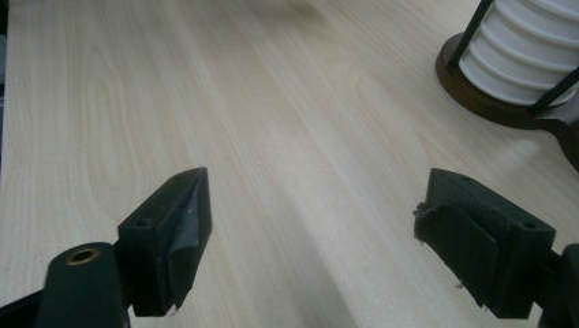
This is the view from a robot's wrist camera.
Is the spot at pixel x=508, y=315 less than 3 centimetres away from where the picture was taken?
No

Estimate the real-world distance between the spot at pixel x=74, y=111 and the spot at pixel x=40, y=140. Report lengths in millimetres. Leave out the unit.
29

